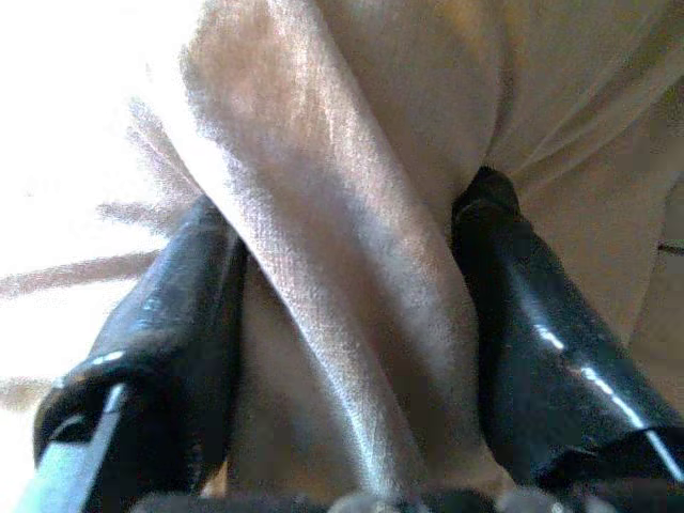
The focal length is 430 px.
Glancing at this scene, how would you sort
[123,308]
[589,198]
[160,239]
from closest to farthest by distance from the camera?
[123,308] < [160,239] < [589,198]

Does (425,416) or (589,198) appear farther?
(589,198)

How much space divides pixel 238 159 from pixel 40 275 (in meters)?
0.063

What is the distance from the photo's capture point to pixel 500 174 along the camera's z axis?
0.084m

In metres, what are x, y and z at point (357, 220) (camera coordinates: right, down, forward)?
(0.003, -0.005, 0.064)

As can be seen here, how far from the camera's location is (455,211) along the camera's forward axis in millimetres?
78

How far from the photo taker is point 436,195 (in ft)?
0.246

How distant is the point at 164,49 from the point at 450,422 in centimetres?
7.1

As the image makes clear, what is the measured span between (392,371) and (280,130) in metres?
0.040

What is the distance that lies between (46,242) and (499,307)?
0.306ft

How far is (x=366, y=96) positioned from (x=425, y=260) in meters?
0.027

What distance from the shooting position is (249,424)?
66mm

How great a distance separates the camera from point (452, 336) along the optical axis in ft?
0.205

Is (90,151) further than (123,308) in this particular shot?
Yes

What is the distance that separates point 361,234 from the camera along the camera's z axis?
0.064 meters

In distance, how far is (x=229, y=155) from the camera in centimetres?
6.1

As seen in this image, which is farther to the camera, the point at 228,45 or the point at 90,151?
the point at 90,151

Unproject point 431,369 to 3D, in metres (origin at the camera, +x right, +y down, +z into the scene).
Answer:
(0.014, 0.017, 0.064)

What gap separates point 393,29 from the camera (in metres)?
0.066

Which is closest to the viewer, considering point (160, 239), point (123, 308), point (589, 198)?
point (123, 308)

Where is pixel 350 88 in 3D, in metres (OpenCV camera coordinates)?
(0.001, -0.024, 0.063)

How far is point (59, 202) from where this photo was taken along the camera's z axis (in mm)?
94
